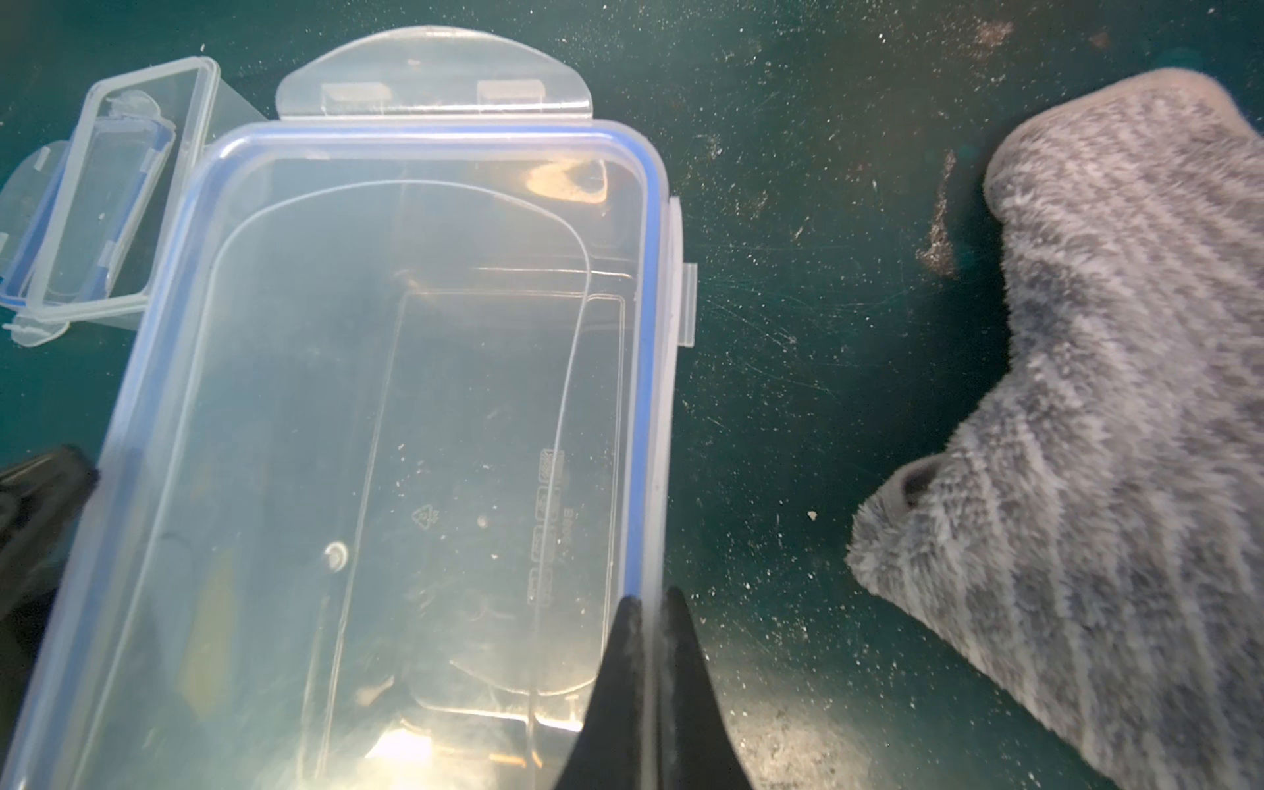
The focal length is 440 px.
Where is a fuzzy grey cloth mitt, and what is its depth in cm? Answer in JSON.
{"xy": [1108, 383], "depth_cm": 11.8}
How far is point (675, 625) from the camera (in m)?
0.081
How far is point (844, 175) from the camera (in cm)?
20.1
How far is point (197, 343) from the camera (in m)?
0.114
